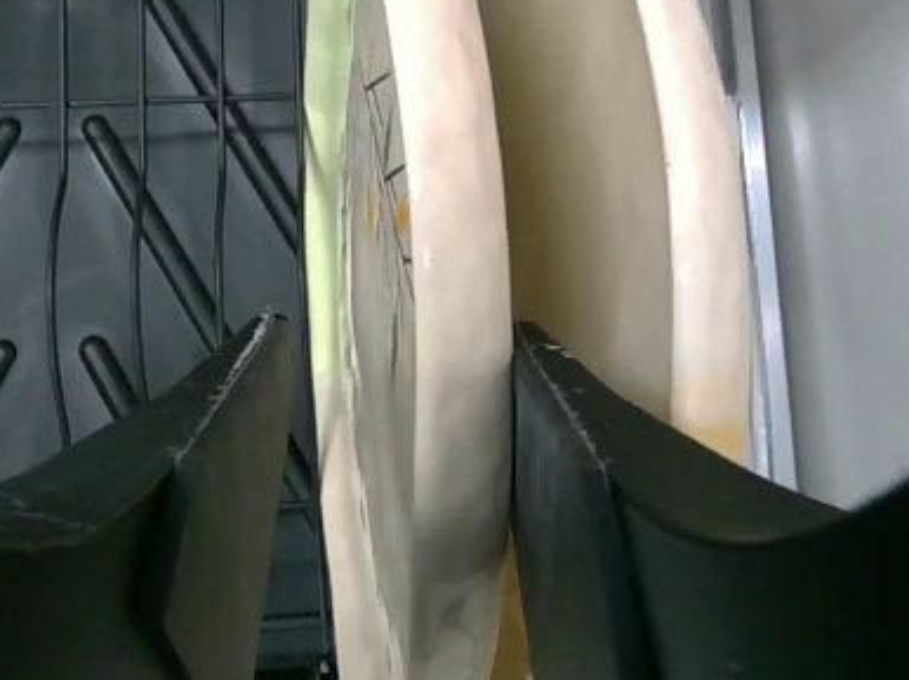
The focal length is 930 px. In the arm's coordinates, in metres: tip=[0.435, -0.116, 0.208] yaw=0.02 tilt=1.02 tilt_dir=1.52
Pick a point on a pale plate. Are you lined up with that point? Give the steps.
Pale plate: at (427, 657)
Spot straight below the gripper: (390, 337)
Offset right in the picture ≈ 0.004 m
Offset up in the picture ≈ -0.046 m
Picture right, in the arm's axes = (cos(yaw), sin(yaw)) = (cos(0.02), sin(0.02)) = (1.000, 0.020)
Picture up, in the arm's axes = (-sin(yaw), cos(yaw)) = (-0.020, 1.000)
Move = offset right · picture right + offset up · picture up = 0.004 · (1.000, 0.020) + (-0.046) · (-0.020, 1.000) = (0.005, -0.046) m
Target = tip + move = (0.435, -0.116) + (0.005, -0.046) = (0.440, -0.162) m
Length of the move = √(0.005² + (-0.046)²) = 0.046 m
Lined up (within 0.02 m)? 0.046 ≥ 0.02, so no
